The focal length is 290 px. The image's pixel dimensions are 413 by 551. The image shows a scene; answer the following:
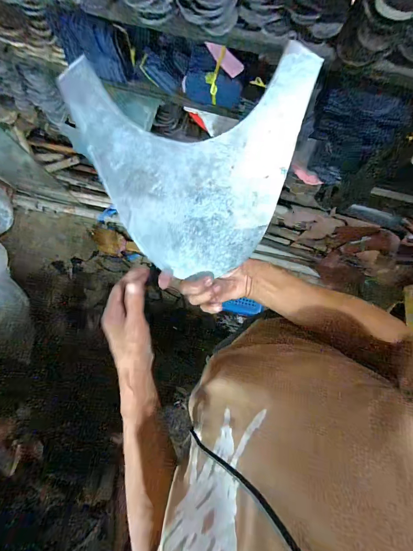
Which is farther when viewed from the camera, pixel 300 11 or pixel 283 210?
pixel 283 210

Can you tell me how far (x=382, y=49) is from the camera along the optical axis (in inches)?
20.97

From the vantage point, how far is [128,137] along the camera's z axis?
364mm

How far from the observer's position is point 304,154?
0.93m

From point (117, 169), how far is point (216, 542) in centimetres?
37.9

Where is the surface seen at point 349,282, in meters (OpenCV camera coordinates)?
(0.607, 0.030, 1.242)

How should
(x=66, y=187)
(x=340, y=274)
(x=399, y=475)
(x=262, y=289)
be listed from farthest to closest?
1. (x=66, y=187)
2. (x=340, y=274)
3. (x=262, y=289)
4. (x=399, y=475)

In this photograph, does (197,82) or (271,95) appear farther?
(197,82)

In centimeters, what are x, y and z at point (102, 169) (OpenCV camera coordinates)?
(-13.1, -13.3, 36.8)

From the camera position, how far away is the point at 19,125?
1282 mm

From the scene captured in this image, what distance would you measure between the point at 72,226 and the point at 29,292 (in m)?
0.39

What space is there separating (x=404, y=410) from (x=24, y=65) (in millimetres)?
1235

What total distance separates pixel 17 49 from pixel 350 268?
1358 millimetres

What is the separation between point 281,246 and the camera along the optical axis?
1.36 m

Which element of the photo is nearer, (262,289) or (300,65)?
(300,65)

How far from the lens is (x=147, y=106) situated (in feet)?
2.84

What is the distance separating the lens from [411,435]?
16.5 cm

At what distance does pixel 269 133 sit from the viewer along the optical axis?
1.188 ft

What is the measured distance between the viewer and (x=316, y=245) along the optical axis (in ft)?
4.14

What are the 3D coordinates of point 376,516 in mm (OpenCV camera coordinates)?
(83, 118, 143)

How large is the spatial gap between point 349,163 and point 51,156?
1.29m

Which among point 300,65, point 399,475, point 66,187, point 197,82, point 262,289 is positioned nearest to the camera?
point 399,475

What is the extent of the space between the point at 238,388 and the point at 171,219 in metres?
0.23
